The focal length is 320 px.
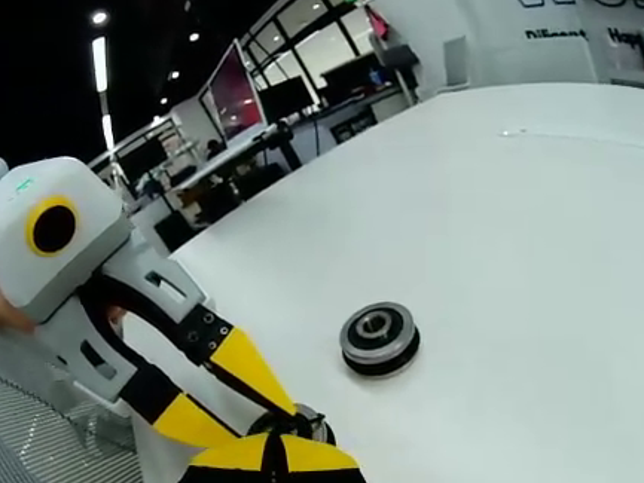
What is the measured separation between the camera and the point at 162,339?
0.285 meters

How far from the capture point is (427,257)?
9.13 inches

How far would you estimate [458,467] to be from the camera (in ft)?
0.310

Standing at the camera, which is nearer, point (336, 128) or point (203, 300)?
point (203, 300)

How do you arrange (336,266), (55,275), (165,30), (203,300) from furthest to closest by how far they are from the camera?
(165,30) > (336,266) > (203,300) > (55,275)

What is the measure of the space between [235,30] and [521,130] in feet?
13.935

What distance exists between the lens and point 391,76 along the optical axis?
7.582ft

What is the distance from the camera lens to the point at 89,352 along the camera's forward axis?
11.4 cm

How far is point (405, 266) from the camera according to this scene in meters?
0.233

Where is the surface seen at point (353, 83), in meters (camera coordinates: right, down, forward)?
(0.331, -1.464, 2.660)

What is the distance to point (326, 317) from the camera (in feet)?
0.713

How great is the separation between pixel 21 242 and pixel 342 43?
3.976 m

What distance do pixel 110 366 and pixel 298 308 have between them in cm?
15.1

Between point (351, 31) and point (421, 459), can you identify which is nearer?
point (421, 459)

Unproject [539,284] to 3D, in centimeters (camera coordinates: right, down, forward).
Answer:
(13.6, 2.1, 16.0)

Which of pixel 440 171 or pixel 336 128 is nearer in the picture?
pixel 440 171

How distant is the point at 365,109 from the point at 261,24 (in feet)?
8.509

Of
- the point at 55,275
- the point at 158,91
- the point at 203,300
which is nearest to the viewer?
the point at 55,275

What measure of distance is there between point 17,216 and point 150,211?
378.4 cm

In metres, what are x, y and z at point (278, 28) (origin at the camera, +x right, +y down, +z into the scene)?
(-0.458, -2.952, 3.591)

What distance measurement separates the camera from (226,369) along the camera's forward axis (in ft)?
0.415

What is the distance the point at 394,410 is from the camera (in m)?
0.132

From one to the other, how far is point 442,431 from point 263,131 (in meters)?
0.684
